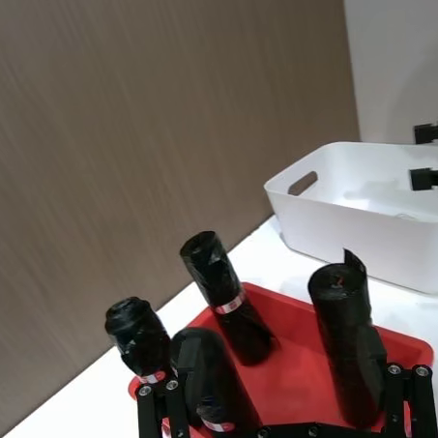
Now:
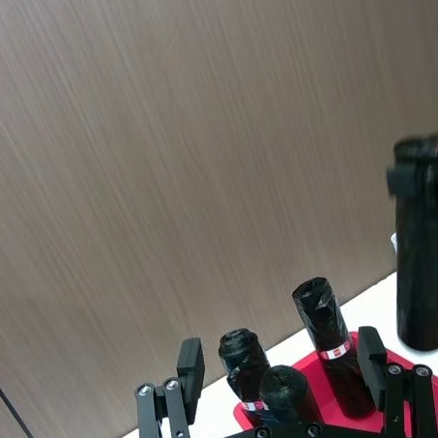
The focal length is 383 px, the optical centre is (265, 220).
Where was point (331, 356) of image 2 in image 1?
[227, 310]
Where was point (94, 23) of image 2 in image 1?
out of view
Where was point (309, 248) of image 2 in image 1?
[184, 203]
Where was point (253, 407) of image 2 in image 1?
[154, 379]
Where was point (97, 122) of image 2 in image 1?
out of view
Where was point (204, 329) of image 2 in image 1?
[73, 306]
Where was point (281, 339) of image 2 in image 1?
[163, 303]
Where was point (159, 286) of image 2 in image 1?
[6, 266]
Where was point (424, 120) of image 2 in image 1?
[285, 68]
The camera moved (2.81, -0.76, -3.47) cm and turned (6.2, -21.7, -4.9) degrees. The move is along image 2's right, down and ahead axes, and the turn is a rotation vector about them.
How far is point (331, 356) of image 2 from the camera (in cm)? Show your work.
Match in image 1: (227, 310)
Lens distortion: small
With the camera's turn undone = (227, 310) rotated by (-6.2, 21.7, 4.9) degrees = (366, 362)
Shift in x = 366 − 331 = 35 px
Pixels from centre = 366 − 265 = 101 px
Depth = (focal length × move right − pixels from centre × move ahead) / shift = (383 × 2.81 − 101 × (-3.47)) / 35 = (1076.23 − (-350.47)) / 35 = 1426.7 / 35 = 40.8 cm
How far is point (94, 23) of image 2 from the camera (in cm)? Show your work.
Match in image 1: out of view, so can't triangulate
Depth ≈ 45.6 cm
